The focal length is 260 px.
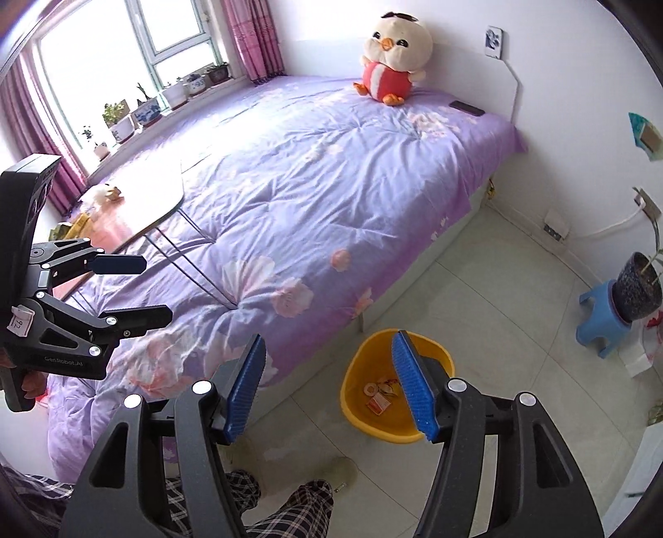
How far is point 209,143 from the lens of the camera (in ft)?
3.504

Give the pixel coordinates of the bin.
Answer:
(373, 426)

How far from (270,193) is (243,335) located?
16.56 inches

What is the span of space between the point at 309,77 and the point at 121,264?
192.5 cm

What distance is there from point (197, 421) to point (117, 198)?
1.623ft

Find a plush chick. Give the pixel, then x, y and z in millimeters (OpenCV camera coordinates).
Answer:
[392, 62], at (259, -886, 783)

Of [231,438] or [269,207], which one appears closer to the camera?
[231,438]

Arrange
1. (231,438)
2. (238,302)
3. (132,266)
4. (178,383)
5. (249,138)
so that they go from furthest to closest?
(249,138), (238,302), (178,383), (132,266), (231,438)

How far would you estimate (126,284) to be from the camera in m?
0.558

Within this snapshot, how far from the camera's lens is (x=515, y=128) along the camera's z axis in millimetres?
747

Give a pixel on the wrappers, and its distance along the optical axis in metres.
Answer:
(381, 395), 0.622 metres

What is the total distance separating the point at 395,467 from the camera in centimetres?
61.9

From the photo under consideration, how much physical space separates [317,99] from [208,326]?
4.201 feet

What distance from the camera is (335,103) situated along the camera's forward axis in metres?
1.054

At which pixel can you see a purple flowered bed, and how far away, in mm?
(332, 186), 622 mm

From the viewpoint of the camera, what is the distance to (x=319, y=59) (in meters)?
1.321

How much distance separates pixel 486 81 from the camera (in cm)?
70.9

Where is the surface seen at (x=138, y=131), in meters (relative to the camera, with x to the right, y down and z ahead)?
(-1.464, -1.070, 1.294)

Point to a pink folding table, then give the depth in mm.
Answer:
[137, 203], 294 mm

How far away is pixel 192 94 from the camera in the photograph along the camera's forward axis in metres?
1.418

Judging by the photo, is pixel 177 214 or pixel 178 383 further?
pixel 177 214

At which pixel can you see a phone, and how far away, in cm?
[466,109], 81.7 cm

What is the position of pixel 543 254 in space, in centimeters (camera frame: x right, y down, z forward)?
(107.9, -9.0, 95.6)
